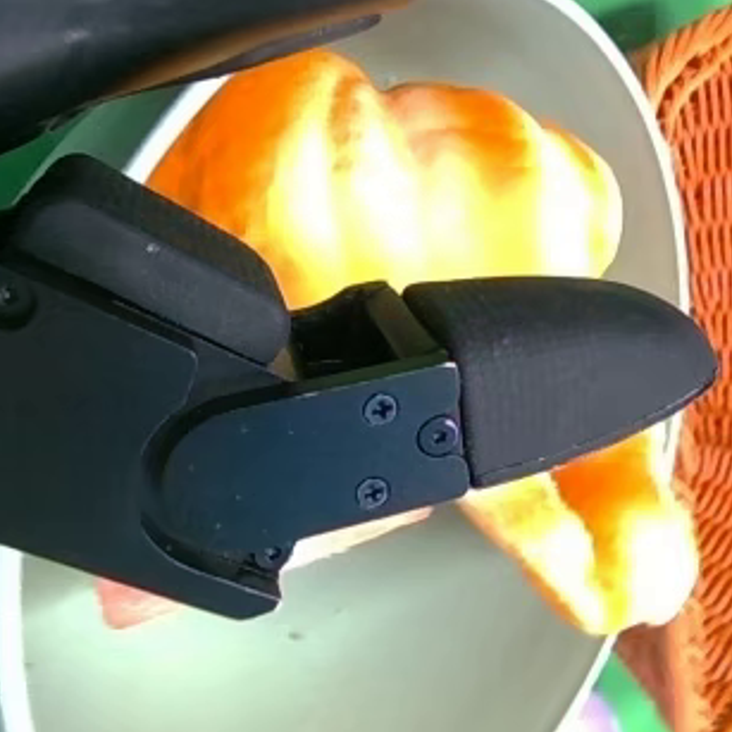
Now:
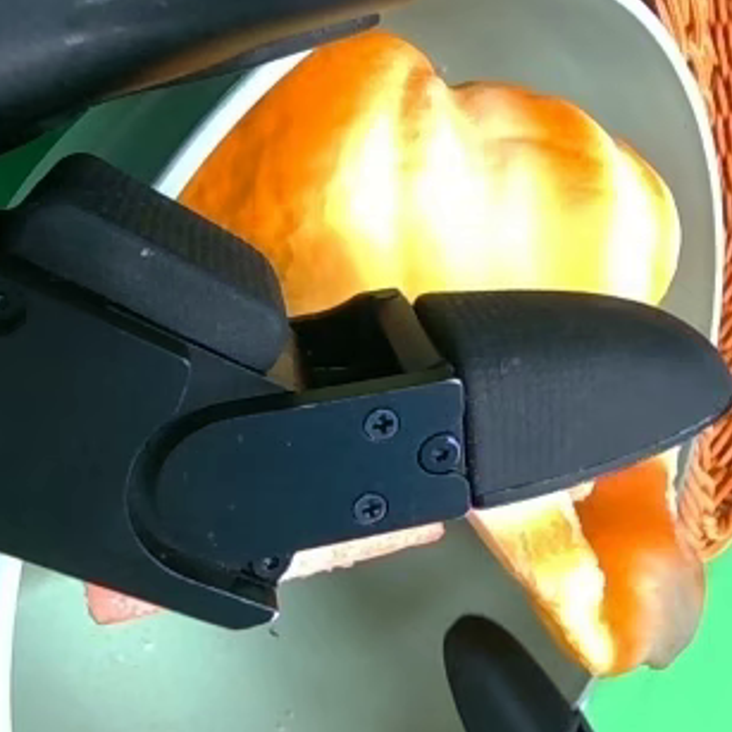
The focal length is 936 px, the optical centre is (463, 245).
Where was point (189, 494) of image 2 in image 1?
on the gripper
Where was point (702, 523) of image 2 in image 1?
out of view
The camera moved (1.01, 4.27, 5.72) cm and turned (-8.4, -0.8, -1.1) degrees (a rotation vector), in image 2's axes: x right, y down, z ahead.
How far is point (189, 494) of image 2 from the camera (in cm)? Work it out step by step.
Match in image 1: it moves with the camera, so can't triangulate
Depth ~ 7.4 cm
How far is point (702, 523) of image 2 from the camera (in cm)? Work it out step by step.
Match in image 1: out of view, so can't triangulate
Depth ~ 31.9 cm
